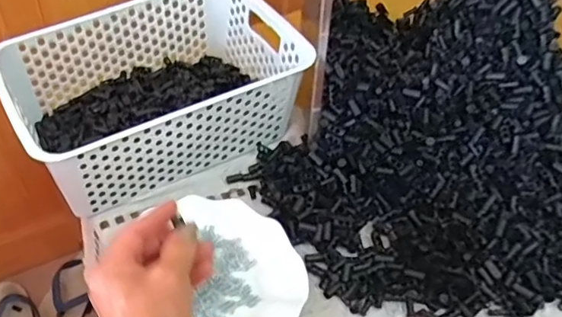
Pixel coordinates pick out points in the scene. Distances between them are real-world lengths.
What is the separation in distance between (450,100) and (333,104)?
12.5cm

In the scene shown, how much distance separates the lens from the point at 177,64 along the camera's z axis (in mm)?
692

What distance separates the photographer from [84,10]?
716 mm

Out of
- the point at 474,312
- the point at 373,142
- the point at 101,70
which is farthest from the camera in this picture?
the point at 101,70

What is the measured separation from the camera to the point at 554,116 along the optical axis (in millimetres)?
613

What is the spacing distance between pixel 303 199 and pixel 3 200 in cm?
57.2

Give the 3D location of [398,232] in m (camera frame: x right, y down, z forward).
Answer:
(0.115, 0.077, 0.551)

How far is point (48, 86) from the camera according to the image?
0.60 metres

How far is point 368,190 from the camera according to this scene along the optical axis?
564 mm

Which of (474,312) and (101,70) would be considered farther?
(101,70)

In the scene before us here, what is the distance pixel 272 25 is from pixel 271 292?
0.30 metres

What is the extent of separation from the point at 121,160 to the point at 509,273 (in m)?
0.38

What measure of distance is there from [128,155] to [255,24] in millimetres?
241

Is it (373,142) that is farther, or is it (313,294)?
(373,142)

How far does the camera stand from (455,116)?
59.6 centimetres

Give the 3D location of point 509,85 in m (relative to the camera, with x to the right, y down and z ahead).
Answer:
(0.230, -0.071, 0.613)

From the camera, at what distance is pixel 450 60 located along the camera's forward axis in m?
0.63

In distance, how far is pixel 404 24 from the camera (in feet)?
2.27

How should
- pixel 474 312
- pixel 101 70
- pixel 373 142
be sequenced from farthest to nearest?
pixel 101 70 → pixel 373 142 → pixel 474 312

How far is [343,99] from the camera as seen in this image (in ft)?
1.88

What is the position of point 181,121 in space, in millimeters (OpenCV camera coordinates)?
(-99, -35, 507)

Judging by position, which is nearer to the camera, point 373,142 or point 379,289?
point 379,289

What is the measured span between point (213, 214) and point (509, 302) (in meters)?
0.29
